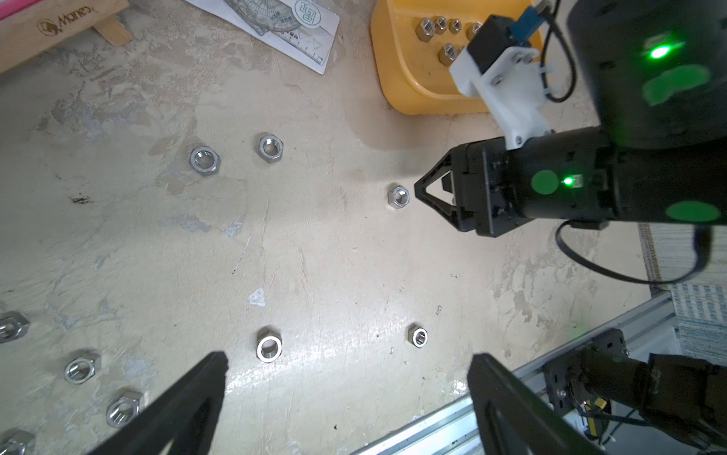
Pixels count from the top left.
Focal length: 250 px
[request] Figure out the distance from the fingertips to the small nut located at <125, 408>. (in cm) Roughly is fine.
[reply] Approximately 24cm
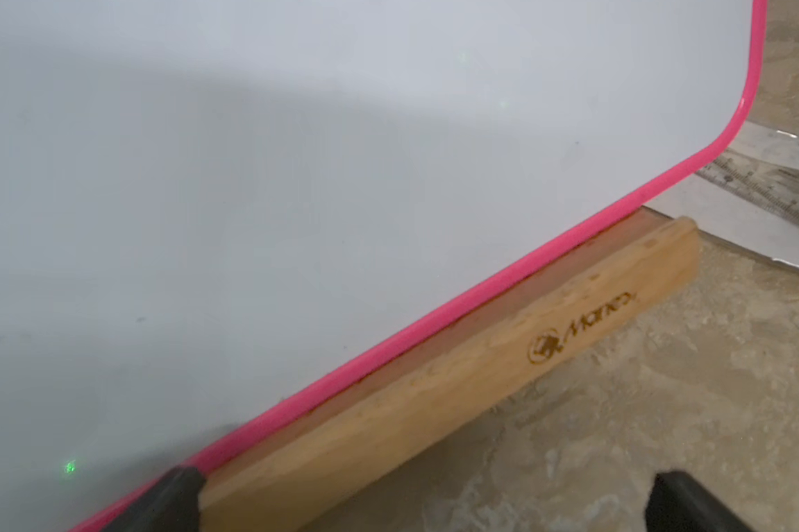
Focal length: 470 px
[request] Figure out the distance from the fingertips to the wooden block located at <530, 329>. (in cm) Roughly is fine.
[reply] Approximately 4cm
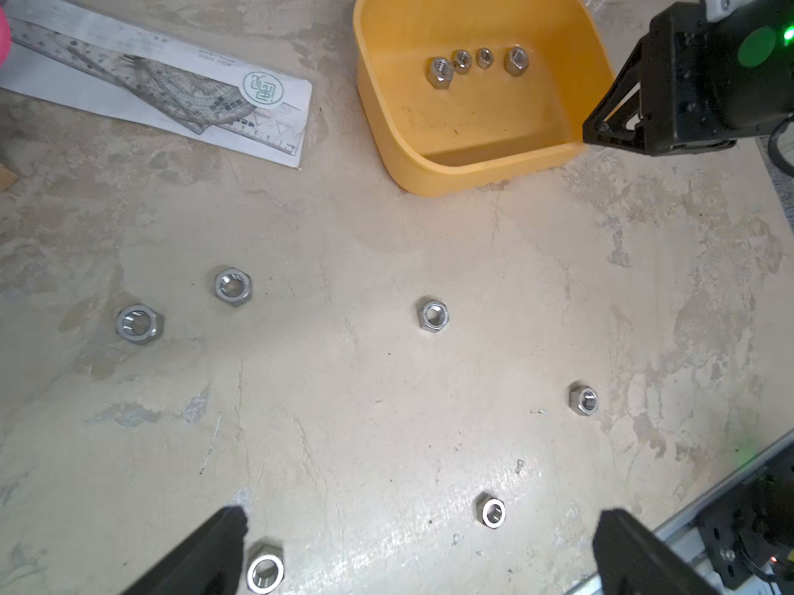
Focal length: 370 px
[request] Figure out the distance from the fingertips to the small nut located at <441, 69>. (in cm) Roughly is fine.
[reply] Approximately 38cm
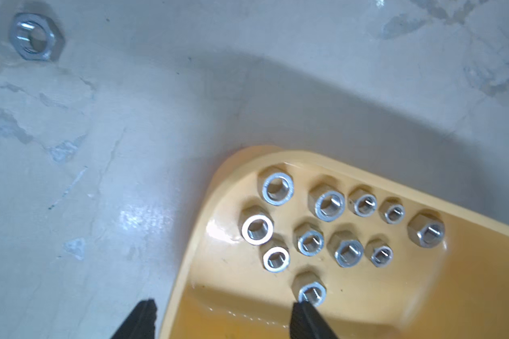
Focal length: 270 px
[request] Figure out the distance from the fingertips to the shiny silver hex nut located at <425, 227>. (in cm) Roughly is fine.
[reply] Approximately 20cm
